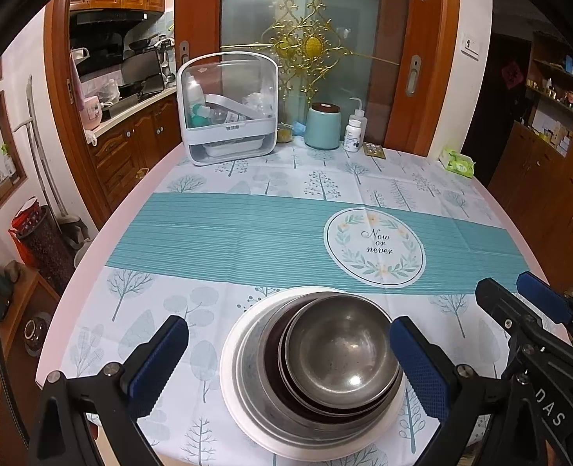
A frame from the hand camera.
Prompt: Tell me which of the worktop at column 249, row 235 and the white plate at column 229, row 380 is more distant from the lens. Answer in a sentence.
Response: Of the worktop at column 249, row 235 and the white plate at column 229, row 380, the more distant from the viewpoint is the worktop.

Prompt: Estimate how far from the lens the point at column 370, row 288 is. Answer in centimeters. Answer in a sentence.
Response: Seen from the camera, the point at column 370, row 288 lies at a depth of 34.9 cm.

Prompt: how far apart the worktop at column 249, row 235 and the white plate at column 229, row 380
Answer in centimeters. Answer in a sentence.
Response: From the worktop at column 249, row 235 to the white plate at column 229, row 380 it is 25.1 cm.

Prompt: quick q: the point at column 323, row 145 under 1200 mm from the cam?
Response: Yes

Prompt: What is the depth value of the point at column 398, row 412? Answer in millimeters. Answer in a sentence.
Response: The point at column 398, row 412 appears at a camera distance of 209 mm.

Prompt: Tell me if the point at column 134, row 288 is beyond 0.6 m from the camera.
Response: No

